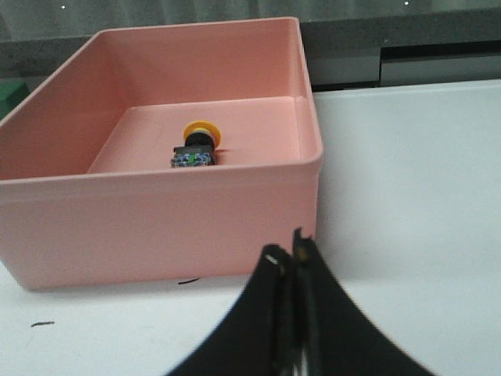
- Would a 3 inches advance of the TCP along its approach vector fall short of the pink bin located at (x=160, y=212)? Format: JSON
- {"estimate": true}
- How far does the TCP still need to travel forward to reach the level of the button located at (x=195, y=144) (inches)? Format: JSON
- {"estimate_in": 12.2}
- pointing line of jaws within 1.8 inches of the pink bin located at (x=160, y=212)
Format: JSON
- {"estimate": false}
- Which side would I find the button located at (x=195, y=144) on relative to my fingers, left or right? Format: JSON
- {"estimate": "left"}
